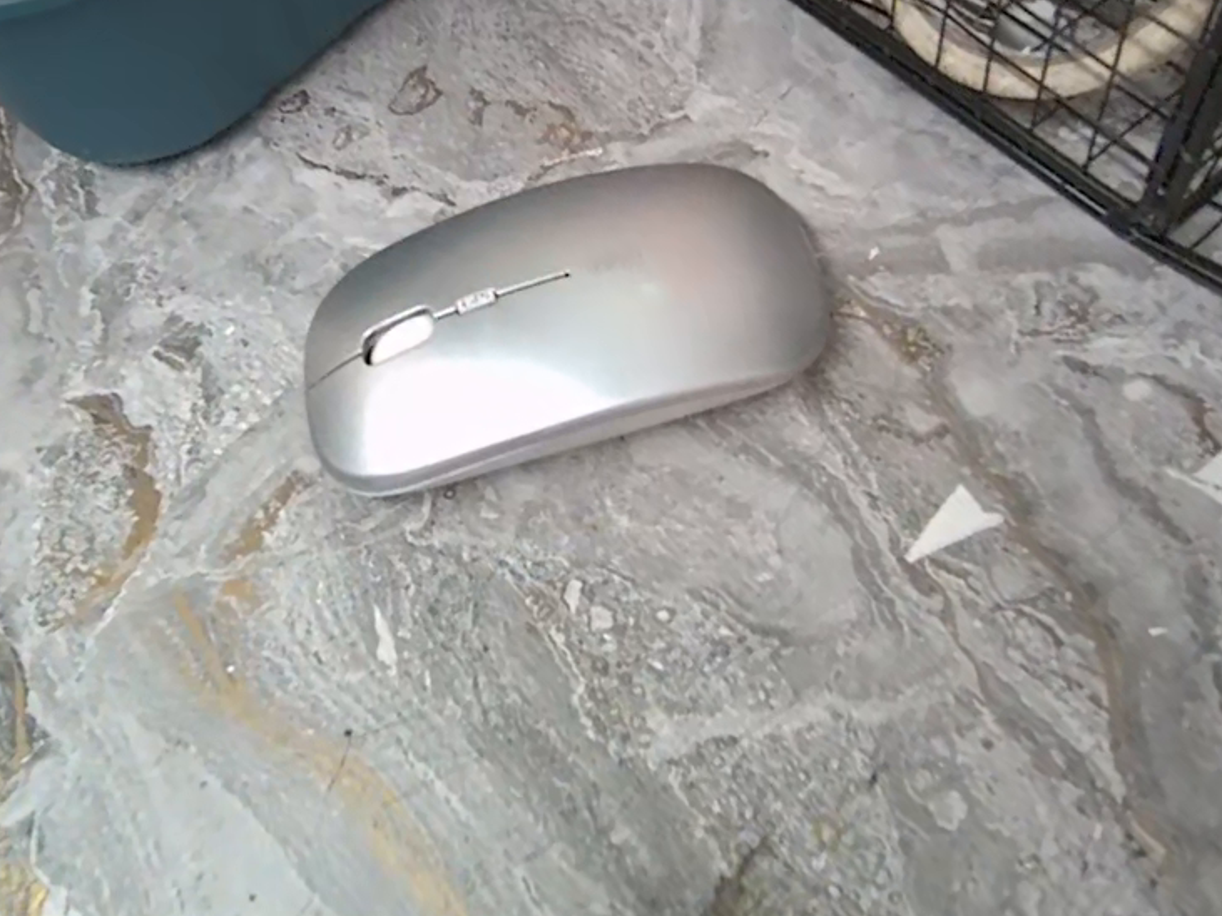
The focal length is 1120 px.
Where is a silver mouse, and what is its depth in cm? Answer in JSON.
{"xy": [622, 296], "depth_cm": 22.7}
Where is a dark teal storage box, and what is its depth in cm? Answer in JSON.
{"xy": [132, 52], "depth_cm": 26.4}
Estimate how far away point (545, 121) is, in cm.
28.9
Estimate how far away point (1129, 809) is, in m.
0.186
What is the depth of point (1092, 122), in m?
0.257
